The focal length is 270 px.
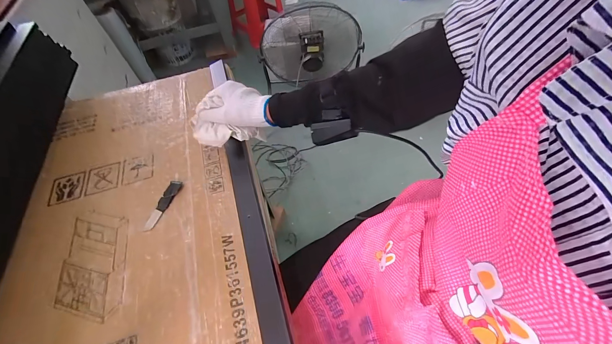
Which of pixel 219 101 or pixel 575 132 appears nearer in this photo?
pixel 575 132

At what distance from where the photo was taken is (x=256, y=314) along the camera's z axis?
374mm

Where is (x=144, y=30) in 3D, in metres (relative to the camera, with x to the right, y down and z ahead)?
(-0.993, -0.872, 1.677)

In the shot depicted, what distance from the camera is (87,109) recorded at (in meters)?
0.62

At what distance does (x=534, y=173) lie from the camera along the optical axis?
0.16 metres

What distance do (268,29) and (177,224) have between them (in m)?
1.19

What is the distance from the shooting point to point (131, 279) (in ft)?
1.35

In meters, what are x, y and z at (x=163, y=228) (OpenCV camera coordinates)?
(-0.237, 0.094, 0.453)

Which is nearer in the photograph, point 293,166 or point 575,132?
point 575,132

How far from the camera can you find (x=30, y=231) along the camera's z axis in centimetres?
46.5

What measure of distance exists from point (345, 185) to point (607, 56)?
1.17 metres

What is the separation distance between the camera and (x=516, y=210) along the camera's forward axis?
0.17m

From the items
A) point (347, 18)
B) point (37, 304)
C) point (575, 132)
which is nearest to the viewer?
point (575, 132)

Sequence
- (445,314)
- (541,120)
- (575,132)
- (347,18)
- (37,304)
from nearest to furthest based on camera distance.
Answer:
(575,132)
(541,120)
(445,314)
(37,304)
(347,18)

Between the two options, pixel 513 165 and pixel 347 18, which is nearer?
pixel 513 165

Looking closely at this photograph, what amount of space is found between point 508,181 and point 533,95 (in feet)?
0.20

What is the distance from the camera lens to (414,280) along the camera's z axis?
1.091 ft

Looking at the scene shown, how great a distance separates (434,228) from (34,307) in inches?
23.02

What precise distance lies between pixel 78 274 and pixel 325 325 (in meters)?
0.39

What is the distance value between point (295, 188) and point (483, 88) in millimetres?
1117

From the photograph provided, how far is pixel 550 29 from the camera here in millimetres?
166

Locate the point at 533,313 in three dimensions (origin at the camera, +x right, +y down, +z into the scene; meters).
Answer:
(0.140, 0.087, 0.167)

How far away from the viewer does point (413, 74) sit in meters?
0.35
